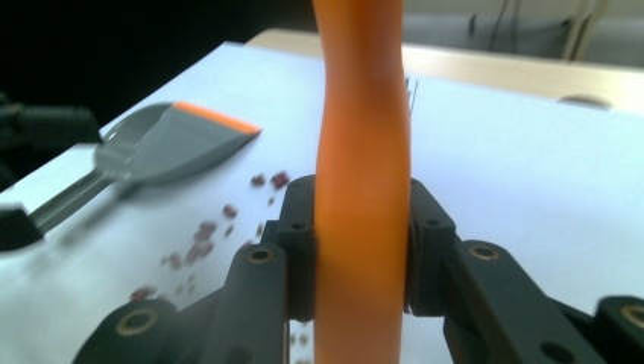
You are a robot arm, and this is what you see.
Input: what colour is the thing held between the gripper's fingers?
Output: it's orange.
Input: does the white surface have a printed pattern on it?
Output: no, it looks plain, with just some small bits scattered on it.
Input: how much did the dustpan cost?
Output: i can't tell what it cost from the photo.
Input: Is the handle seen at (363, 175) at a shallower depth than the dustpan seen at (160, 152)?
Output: yes
